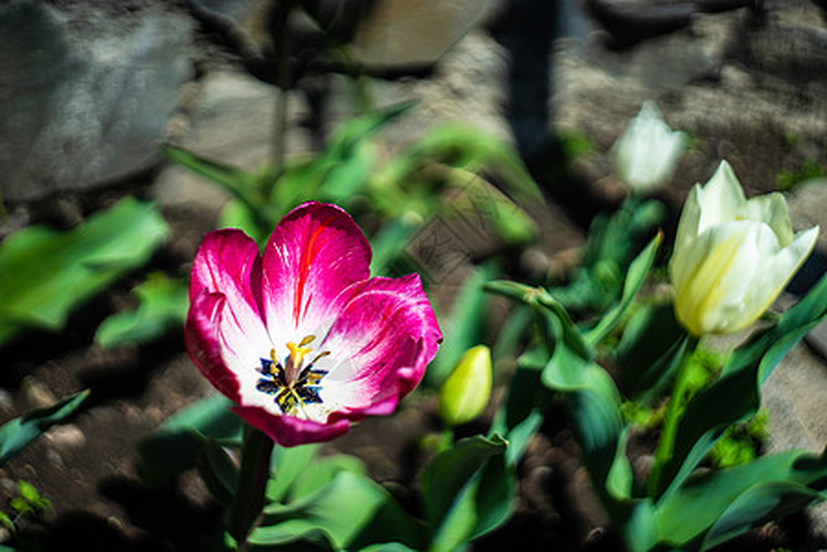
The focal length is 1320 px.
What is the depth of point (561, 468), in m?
0.68
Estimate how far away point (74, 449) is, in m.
0.66
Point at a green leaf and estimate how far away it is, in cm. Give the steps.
Location: (590, 411)
Endpoints: (552, 313), (623, 499)
Size in pixels = sqrt((623 - 552)**2 + (499 - 313)**2) = 199 px
Physical size ~ 7.7 cm
Distance from the camera = focal length * physical size / size in pixels = 1320 * 7.7 / 199 = 51.1 cm
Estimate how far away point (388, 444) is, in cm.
69.3
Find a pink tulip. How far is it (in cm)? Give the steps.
Location: (305, 326)
Endpoints: (192, 276), (421, 376)
Size in pixels = sqrt((421 - 192)**2 + (376 - 276)**2) = 250 px
Physical size ~ 8.4 cm
Distance from the camera = focal length * physical size / size in pixels = 1320 * 8.4 / 250 = 44.4 cm
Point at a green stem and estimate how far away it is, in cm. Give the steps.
Location: (671, 416)
Endpoints: (653, 495), (691, 337)
Size in pixels = sqrt((691 - 653)**2 + (495 - 337)**2) = 163 px
Physical size ~ 6.6 cm
Distance from the camera = focal length * physical size / size in pixels = 1320 * 6.6 / 163 = 53.4 cm
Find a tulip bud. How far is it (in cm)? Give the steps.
Location: (732, 254)
Endpoints: (699, 335), (756, 197)
Size in pixels = sqrt((756 - 699)**2 + (335 - 197)**2) = 149 px
Physical size ~ 5.6 cm
Distance from the camera = focal length * physical size / size in pixels = 1320 * 5.6 / 149 = 49.6 cm
